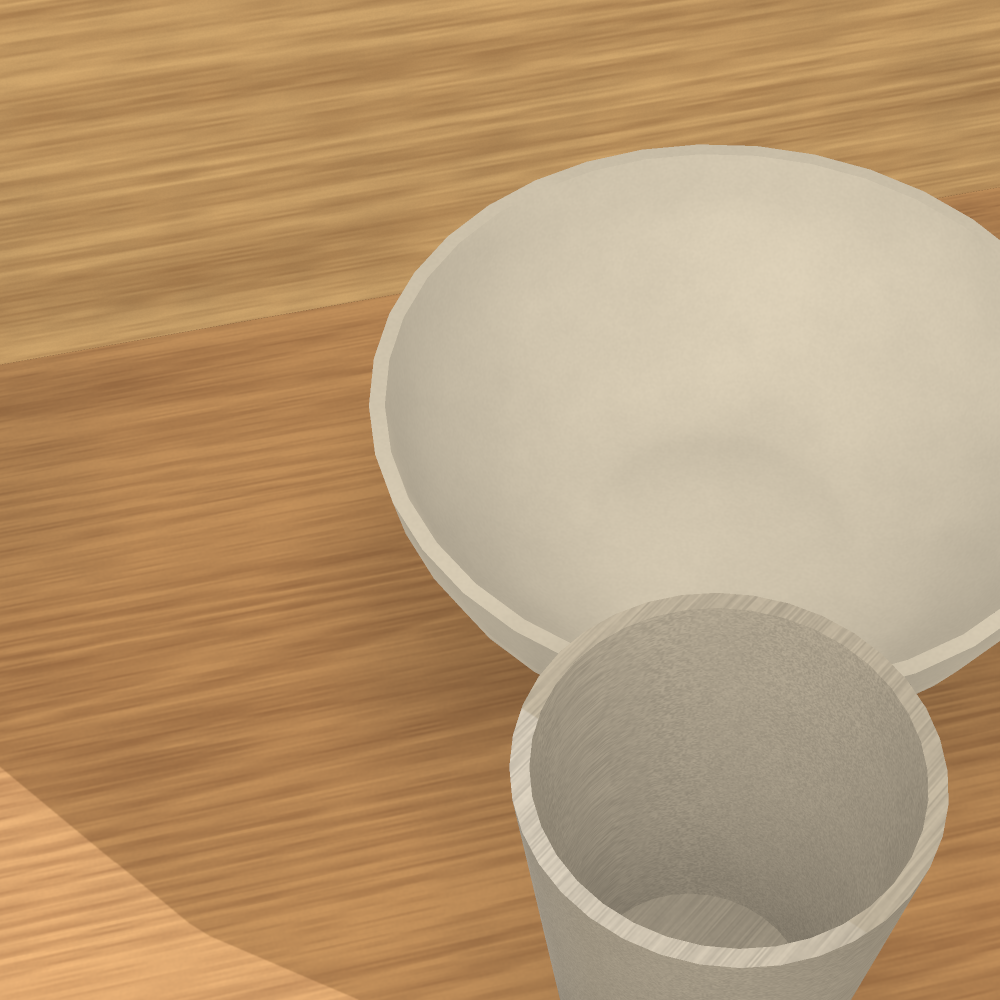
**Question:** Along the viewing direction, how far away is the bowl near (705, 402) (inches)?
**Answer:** 18.9

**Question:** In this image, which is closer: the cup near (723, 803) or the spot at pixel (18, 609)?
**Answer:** cup near (723, 803)

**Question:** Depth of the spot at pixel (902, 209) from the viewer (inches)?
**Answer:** 18.1

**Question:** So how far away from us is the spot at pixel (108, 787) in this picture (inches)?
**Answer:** 16.8

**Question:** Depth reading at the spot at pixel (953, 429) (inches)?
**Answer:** 18.1

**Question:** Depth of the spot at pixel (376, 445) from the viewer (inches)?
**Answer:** 16.4

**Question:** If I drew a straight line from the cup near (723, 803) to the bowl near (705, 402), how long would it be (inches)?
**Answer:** 4.6

